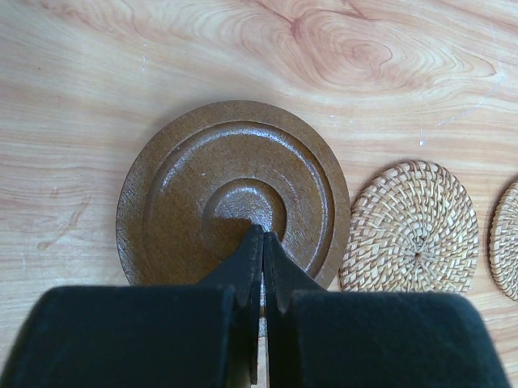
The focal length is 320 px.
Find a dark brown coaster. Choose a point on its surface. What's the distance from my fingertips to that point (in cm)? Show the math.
Where the fingertips would meet: pixel (262, 236), depth: about 14.9 cm
Dark brown coaster: pixel (235, 165), depth: about 13.8 cm
Ahead = object depth - fingertip depth = 13.8 - 14.9 = -1.1 cm
Right of the fingertips: about -1.2 cm
Down from the fingertips: about -3.2 cm
Total distance = sqrt(ahead^2 + right^2 + down^2) = sqrt((-1.1)^2 + (-1.2)^2 + (-3.2)^2) = 3.6 cm
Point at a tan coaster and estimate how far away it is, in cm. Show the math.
Pixel: (504, 230)
Edges: (503, 195), (503, 292)
Span in the image = 292 - 195 = 97 px
Real span: about 6.8 cm
Distance from the camera = focal length * real span / span in the image = 320 * 6.8 / 97 = 22.4 cm
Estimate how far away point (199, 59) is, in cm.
14.0
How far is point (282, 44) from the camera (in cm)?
15.4
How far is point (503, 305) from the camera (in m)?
0.229
